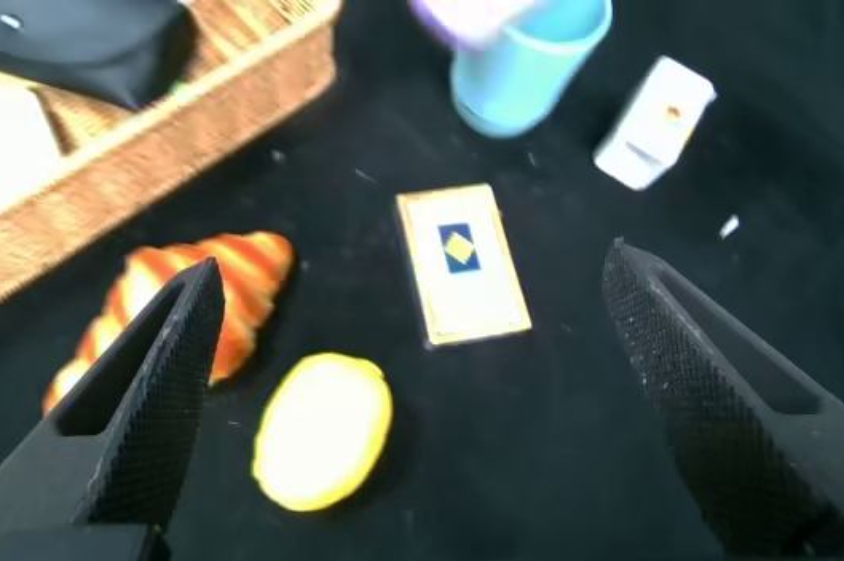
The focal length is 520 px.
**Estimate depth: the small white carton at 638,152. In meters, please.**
Around 0.338 meters.

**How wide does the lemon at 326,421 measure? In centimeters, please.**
Just about 5.9 centimeters.

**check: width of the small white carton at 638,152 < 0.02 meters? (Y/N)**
N

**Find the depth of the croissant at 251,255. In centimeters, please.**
Around 29.0 centimeters.

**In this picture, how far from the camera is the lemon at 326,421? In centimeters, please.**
It's 23.9 centimeters away.

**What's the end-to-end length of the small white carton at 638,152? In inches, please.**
It measures roughly 3.5 inches.

